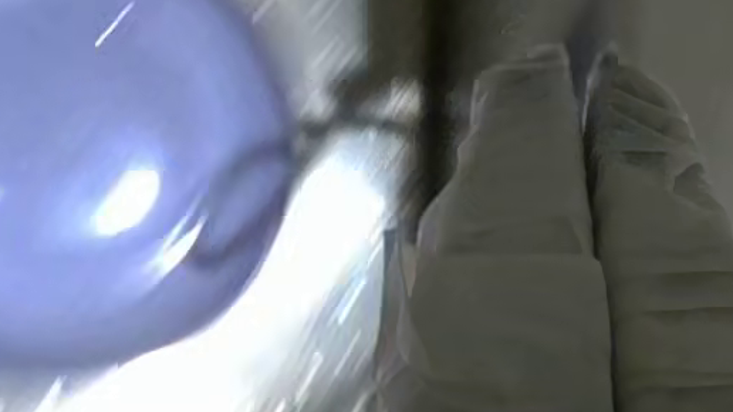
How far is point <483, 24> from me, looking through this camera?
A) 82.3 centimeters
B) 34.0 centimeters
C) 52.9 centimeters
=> B
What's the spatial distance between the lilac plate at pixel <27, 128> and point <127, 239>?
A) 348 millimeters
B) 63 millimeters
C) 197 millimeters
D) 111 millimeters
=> B
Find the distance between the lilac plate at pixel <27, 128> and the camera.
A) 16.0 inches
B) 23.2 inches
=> A
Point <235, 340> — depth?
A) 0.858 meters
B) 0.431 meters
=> B
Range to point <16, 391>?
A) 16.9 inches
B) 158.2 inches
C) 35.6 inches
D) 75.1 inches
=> A
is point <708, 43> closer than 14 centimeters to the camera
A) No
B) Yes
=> A
